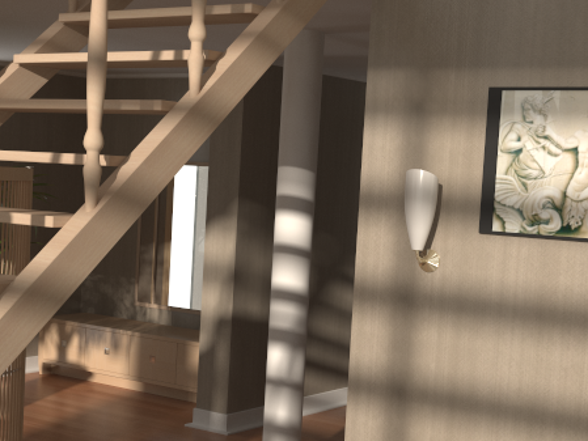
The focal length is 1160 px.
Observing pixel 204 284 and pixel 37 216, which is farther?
pixel 204 284

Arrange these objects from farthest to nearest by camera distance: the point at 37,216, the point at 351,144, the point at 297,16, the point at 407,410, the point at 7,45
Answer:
1. the point at 351,144
2. the point at 7,45
3. the point at 407,410
4. the point at 297,16
5. the point at 37,216

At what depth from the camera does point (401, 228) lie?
4.13m

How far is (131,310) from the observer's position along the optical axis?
9240mm

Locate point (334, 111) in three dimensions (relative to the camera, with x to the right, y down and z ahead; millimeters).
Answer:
(281, -760, 8210)

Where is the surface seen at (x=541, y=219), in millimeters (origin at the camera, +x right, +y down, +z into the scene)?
(804, -3, 3835)

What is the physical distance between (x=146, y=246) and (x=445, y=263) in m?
5.37

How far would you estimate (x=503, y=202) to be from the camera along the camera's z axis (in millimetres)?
3907

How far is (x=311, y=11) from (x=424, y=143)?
617mm

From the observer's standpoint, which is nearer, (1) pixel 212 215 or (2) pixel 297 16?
(2) pixel 297 16

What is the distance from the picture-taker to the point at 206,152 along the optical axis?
882 cm

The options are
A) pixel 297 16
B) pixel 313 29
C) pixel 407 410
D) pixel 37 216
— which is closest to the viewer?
pixel 37 216

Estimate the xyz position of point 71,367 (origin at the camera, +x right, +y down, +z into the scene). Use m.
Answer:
(-1.71, 1.13, 8.83)

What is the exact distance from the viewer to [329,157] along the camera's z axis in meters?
8.20

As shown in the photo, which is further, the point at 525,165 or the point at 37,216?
the point at 525,165

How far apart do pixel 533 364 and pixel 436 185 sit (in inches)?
26.6

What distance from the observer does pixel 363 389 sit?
4.22 m

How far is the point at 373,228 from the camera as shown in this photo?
4.19m

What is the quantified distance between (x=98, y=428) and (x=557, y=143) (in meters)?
4.34

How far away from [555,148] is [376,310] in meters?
0.87

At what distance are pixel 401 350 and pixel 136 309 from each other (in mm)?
5337

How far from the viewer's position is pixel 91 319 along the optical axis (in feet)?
29.5

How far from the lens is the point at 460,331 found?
401cm
